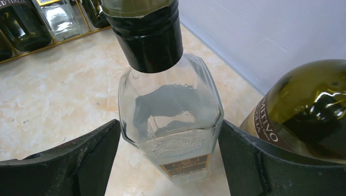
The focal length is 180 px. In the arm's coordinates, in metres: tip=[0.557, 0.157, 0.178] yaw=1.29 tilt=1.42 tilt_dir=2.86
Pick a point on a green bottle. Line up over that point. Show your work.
Green bottle: pixel (310, 102)
Spot straight below the gripper: (168, 123)
Offset right in the picture: about 0.091 m
Offset up in the picture: about -0.005 m (measured in the arm's xy plane; from this camera angle, the point appears above the landing spot)
Picture right, in the arm's axes = (cos(yaw), sin(yaw)) = (cos(1.29), sin(1.29)) = (0.277, 0.961)
Picture up, in the arm's axes = (-sin(yaw), cos(yaw)) = (-0.961, 0.277)
Move = offset right * picture right + offset up * picture up = 0.091 * (0.277, 0.961) + (-0.005) * (-0.961, 0.277) = (0.030, 0.086) m
Goal = tip + move = (0.557, 0.157) + (0.030, 0.086) = (0.587, 0.243) m
Length of the move = sqrt(0.030^2 + 0.086^2) = 0.091 m
Lined up before moving (within 0.02 m)? 0.091 >= 0.02, so no
